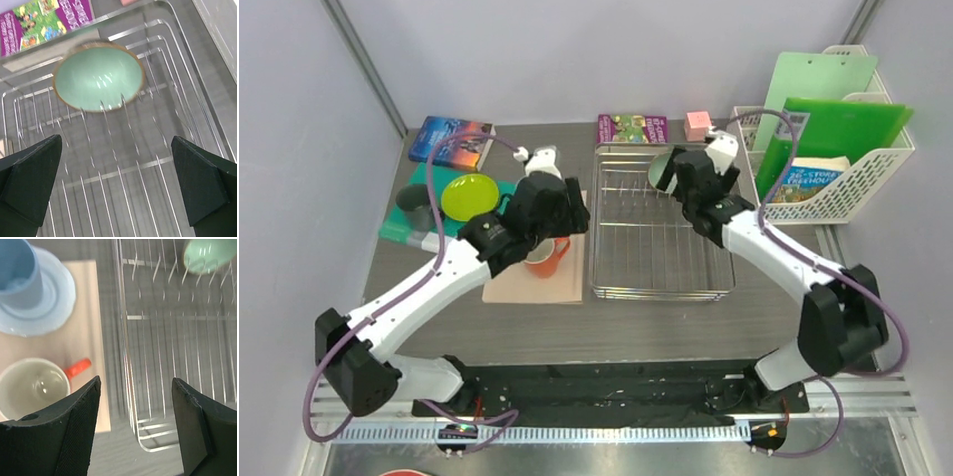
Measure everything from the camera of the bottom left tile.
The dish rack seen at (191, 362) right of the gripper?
yes

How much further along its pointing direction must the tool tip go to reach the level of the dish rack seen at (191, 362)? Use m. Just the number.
0.183

